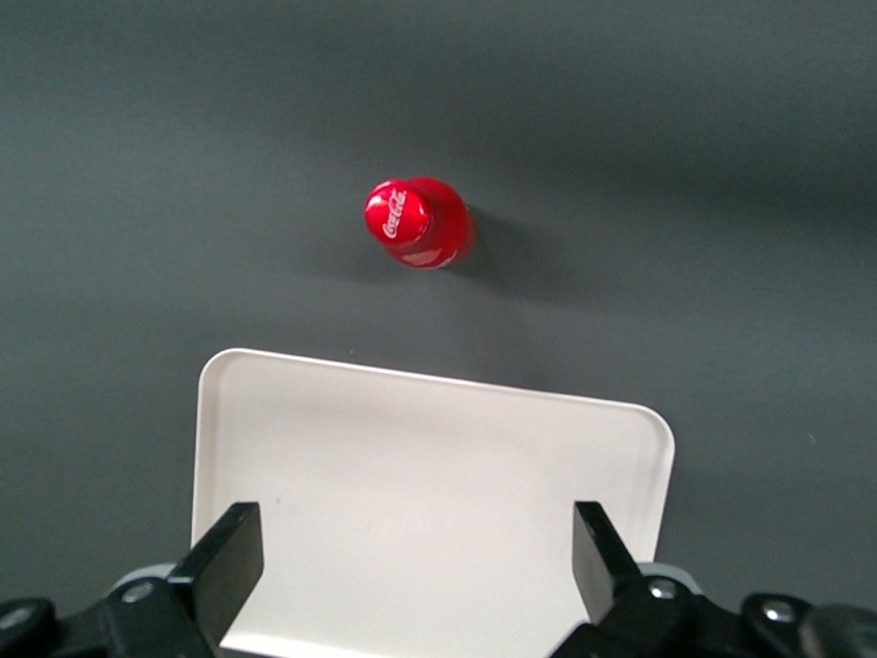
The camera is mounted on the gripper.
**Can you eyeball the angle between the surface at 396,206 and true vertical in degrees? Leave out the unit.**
83

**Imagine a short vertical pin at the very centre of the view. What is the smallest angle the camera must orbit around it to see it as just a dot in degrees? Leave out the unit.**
9

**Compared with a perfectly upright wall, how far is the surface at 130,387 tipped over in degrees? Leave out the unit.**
90

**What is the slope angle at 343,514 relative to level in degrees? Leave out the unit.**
0

